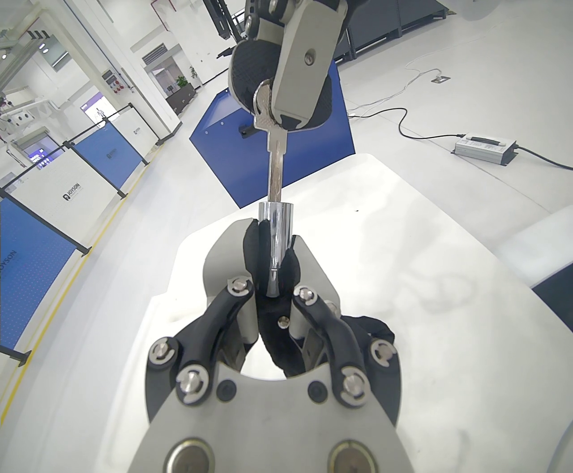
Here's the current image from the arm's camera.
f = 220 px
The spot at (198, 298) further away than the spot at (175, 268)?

Nope

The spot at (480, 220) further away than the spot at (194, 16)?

Nope

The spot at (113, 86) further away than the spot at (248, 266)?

Yep

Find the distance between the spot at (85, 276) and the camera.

95 inches or so.

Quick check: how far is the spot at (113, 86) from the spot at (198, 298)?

Straight line: 258 inches.

